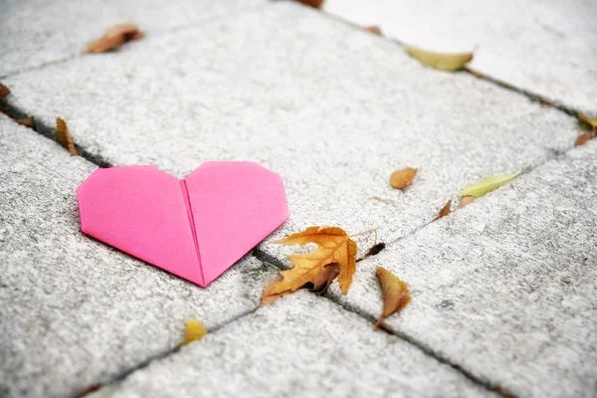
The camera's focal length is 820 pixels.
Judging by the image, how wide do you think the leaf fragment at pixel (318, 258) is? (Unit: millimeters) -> 66
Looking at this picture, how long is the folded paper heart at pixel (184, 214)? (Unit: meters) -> 0.142
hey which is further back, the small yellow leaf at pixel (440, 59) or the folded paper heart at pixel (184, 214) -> small yellow leaf
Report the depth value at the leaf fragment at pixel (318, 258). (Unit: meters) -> 0.547
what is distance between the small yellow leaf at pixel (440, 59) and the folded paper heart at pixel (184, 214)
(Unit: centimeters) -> 37.3
